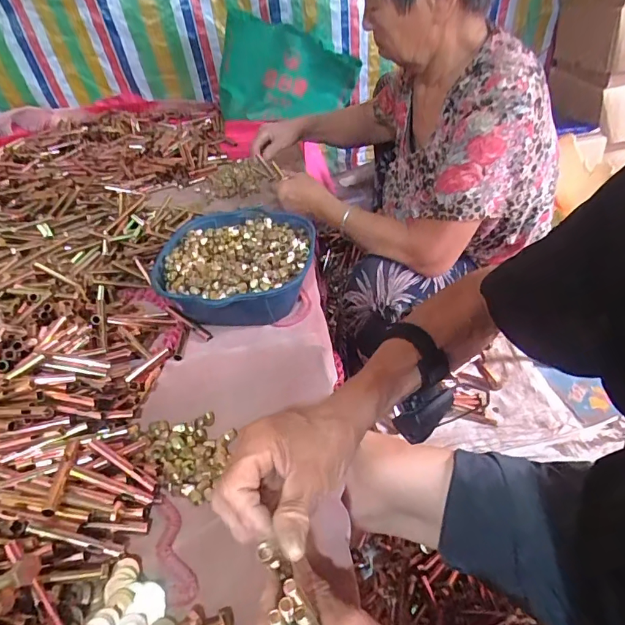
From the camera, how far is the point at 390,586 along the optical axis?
2.169ft

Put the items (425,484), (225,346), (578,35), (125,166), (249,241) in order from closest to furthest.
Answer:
(425,484) → (225,346) → (249,241) → (125,166) → (578,35)

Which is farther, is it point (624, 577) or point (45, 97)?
point (45, 97)

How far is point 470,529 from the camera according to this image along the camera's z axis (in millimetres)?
519

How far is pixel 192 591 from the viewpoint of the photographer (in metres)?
0.383

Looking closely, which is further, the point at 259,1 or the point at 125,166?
the point at 259,1

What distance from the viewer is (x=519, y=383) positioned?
1079 millimetres

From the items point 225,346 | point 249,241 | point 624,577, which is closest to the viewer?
point 624,577

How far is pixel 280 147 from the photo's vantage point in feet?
3.188

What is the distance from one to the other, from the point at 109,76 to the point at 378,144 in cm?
78.6

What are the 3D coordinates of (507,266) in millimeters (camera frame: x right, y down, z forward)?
(190, -45, 444)

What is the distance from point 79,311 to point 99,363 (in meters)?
0.113

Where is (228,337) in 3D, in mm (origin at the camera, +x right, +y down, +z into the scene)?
(-115, 35, 619)

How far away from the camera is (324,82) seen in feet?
4.193

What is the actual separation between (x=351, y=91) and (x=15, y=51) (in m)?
0.898

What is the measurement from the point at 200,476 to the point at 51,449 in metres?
0.157

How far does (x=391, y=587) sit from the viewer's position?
0.659 m

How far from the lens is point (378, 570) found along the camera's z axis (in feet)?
2.451

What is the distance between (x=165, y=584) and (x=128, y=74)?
132.0 cm

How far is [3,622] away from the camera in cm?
33.1

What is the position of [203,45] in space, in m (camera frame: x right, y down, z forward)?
(-0.297, -0.728, 1.242)

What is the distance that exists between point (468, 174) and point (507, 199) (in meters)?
0.087
